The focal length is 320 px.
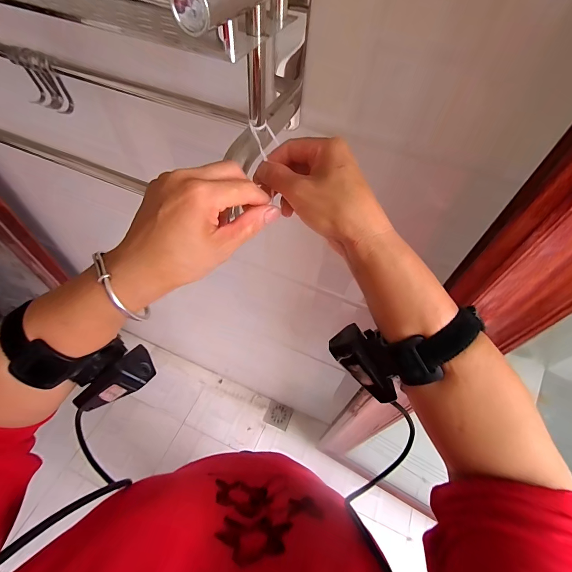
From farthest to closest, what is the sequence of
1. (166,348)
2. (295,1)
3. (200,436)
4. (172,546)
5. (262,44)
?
(166,348) > (200,436) > (295,1) > (262,44) > (172,546)

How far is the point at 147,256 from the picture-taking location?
209mm

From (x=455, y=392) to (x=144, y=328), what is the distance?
1460 mm

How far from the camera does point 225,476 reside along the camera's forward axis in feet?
0.98

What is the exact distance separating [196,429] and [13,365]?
1208 mm

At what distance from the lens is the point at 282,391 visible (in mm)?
1402

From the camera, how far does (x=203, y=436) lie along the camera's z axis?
127.8 centimetres

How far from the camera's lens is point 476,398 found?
0.702ft

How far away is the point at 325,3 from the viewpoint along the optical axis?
26.7 cm

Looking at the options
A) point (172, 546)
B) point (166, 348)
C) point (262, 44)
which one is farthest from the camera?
point (166, 348)

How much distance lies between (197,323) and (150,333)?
0.21 meters

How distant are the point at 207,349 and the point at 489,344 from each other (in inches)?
54.09

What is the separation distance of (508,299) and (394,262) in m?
0.14

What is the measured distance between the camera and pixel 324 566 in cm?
19.6

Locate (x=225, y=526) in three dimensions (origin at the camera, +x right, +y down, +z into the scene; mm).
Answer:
(-45, 181, 237)

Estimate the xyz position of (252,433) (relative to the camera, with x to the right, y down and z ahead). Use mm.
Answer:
(-140, 615, 1311)

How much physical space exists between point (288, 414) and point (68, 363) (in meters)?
1.26

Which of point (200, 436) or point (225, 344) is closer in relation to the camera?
point (200, 436)

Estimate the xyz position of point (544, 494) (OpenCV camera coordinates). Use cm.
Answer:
(16.4, 13.2, 20.0)

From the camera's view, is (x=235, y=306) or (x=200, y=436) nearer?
(x=200, y=436)

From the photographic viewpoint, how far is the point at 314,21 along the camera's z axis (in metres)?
0.28

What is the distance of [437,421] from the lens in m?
0.23
